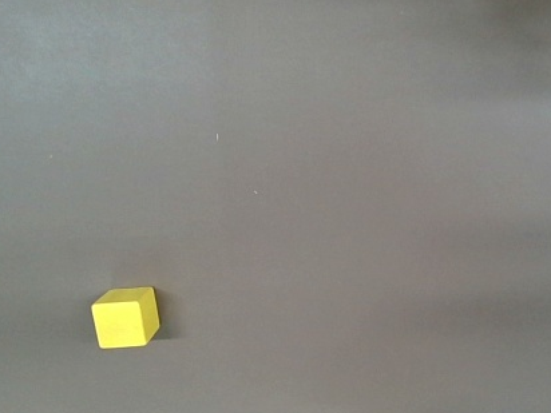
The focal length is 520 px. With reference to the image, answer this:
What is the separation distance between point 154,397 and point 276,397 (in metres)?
0.141

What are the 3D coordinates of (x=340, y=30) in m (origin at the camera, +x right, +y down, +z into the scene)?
(0.064, -0.171, 0.515)

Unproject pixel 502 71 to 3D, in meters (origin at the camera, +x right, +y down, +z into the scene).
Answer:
(0.226, -0.135, 0.505)

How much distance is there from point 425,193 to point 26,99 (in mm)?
414

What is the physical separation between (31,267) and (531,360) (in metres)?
0.565

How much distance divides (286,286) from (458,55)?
29.5 cm

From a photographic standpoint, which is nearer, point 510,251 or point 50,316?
point 510,251

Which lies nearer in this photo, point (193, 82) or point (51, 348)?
point (193, 82)

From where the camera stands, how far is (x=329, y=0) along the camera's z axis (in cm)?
51.1

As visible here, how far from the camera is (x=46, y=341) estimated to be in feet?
1.963

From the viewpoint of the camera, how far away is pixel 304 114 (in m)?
0.531

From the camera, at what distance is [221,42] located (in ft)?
1.731

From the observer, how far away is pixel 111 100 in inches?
21.54

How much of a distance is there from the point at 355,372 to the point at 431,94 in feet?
1.028

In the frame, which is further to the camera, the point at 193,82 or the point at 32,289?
the point at 32,289

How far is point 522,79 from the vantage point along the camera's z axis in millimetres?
504

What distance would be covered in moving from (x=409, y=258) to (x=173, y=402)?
31.9 cm

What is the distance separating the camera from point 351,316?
0.560 m

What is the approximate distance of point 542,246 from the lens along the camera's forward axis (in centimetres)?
52.7

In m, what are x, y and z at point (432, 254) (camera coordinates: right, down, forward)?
(0.169, 0.051, 0.540)

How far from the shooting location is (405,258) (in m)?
0.544
